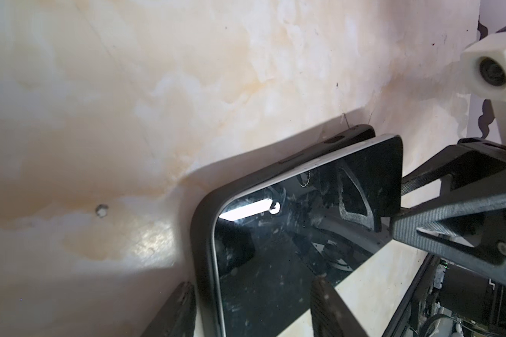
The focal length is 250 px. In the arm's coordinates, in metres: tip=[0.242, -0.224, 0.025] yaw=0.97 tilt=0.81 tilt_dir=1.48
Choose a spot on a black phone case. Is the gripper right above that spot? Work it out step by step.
Black phone case: at (358, 133)
Going straight down, the gripper lands at: (238, 291)
Gap right in the image ≈ 0.097 m
Gap up in the image ≈ 0.054 m
Image right, in the arm's axes = (cos(yaw), sin(yaw)) = (cos(0.97), sin(0.97)) = (0.565, 0.825)
Image up, in the arm's axes = (-sin(yaw), cos(yaw)) = (-0.825, 0.565)
Move = gap right · image right + gap up · image up = 0.097 · (0.565, 0.825) + 0.054 · (-0.825, 0.565) = (0.010, 0.111) m
New position = tip + move = (0.242, -0.224) + (0.010, 0.111) = (0.252, -0.113) m
Distance to move = √(0.010² + 0.111²) = 0.111 m
Lined up (within 0.02 m)? 0.111 ≥ 0.02, so no
